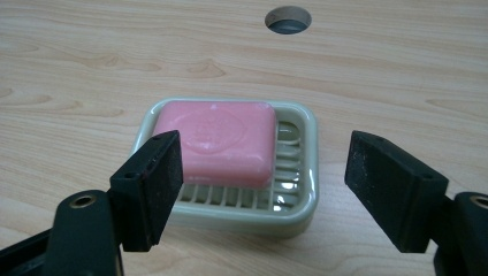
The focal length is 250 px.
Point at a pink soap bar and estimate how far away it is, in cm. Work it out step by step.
Location: (213, 142)
Edges: (212, 183), (215, 101)
Size in pixels = sqrt((215 - 212)**2 + (183 - 101)**2) = 82 px
Actual size ~ 5.4 cm
Depth = focal length * actual size / size in pixels = 250 * 5.4 / 82 = 16.5 cm
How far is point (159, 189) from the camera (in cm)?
7.7
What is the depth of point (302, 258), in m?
0.153
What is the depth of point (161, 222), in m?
0.078
